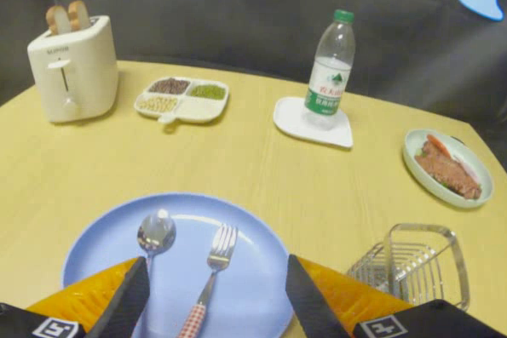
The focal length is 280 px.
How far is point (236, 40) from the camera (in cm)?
63.0
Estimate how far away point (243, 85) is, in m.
0.573
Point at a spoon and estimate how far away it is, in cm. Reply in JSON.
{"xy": [154, 237], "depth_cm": 26.2}
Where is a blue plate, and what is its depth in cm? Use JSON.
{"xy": [261, 313], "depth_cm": 20.4}
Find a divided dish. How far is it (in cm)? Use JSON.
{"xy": [183, 98], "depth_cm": 48.6}
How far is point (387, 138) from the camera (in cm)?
46.0
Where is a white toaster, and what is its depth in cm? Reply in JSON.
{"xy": [73, 71], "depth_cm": 37.5}
